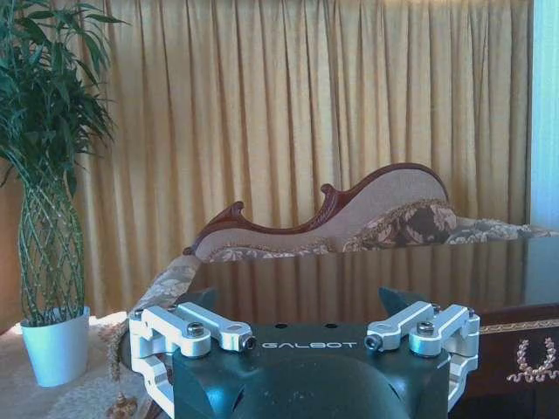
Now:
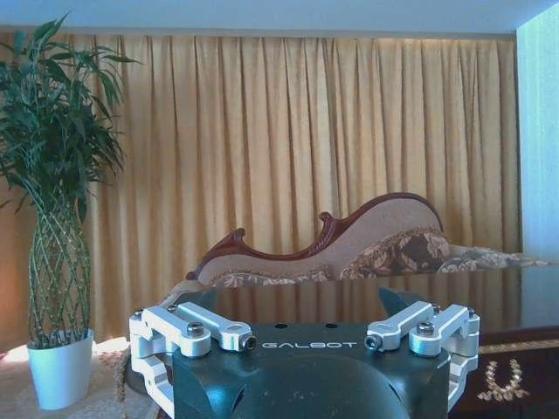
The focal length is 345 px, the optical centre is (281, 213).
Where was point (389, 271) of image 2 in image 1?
[394, 243]
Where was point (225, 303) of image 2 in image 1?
[224, 279]
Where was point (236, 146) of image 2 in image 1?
[233, 115]
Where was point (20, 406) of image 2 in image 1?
[18, 383]
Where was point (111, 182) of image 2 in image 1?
[102, 153]
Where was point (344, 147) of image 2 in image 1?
[346, 116]
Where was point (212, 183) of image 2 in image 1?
[209, 155]
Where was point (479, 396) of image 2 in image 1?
[508, 378]
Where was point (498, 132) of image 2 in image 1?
[507, 99]
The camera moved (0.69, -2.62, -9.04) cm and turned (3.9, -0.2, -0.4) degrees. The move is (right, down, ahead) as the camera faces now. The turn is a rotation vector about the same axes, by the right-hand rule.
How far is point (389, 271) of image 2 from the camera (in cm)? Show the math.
In image 1: (394, 243)
Lens distortion: small
Corrected for the turn = (394, 243) rotated by (-3.9, 0.2, 0.4) degrees = (396, 268)
Shift in x = 396 - 389 = 7 px, too small to triangulate
Depth by eye ≈ 198.4 cm
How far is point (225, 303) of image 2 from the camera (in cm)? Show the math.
In image 1: (224, 279)
Lens distortion: small
Corrected for the turn = (224, 279) rotated by (-3.9, 0.2, 0.4) degrees = (224, 303)
Shift in x = 224 - 225 = -1 px, too small to triangulate
Depth by eye ≈ 86.3 cm
